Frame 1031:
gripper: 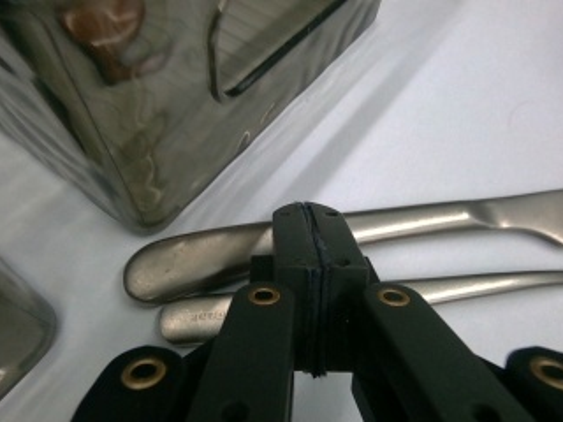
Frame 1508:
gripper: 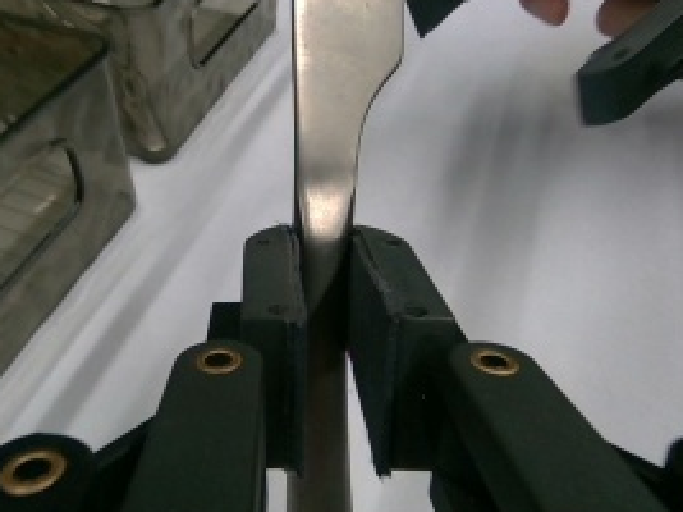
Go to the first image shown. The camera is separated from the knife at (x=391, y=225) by 12 centimetres.
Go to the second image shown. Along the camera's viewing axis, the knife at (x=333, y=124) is 10 centimetres out.
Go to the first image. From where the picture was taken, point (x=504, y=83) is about 17 centimetres away.
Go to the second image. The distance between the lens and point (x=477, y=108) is 31 centimetres.
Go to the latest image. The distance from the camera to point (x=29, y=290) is 17 centimetres.
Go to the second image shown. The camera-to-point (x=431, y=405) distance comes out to 8 centimetres.
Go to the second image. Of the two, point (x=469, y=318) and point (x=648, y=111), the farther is point (x=648, y=111).
